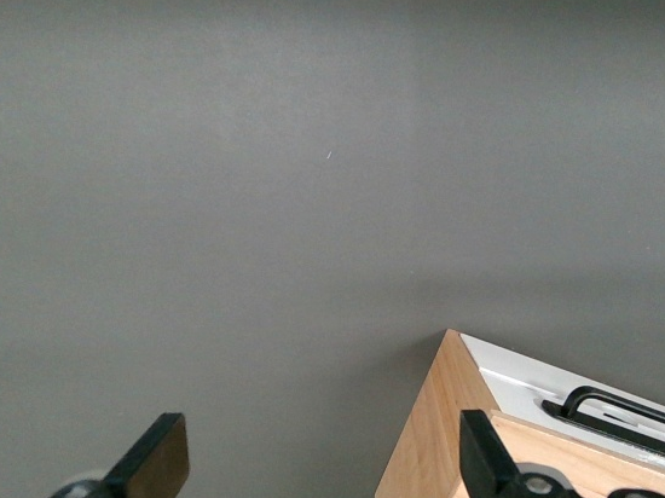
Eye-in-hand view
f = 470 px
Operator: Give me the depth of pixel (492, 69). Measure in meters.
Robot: 0.516m
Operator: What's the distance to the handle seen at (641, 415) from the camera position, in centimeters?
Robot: 40.7cm
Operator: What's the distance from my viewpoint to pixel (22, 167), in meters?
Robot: 0.570m
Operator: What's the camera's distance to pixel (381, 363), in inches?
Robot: 23.1in
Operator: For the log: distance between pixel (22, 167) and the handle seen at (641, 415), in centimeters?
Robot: 71.3cm
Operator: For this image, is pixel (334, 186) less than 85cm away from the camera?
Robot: yes
